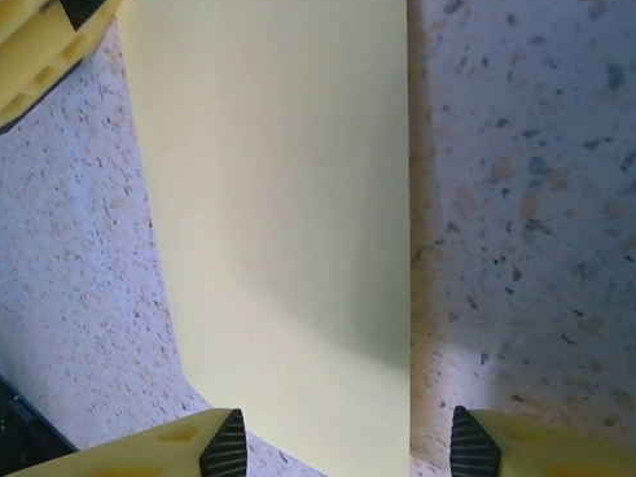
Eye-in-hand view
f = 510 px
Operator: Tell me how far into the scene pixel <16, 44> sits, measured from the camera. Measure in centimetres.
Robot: about 12.8 centimetres
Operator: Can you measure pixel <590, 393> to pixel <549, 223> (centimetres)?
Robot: about 2.9 centimetres
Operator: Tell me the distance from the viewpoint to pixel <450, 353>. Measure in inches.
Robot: about 3.9 inches
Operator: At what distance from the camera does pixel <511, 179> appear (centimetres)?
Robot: about 7.9 centimetres
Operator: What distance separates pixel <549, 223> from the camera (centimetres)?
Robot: about 7.7 centimetres
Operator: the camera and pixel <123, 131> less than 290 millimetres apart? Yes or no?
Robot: yes
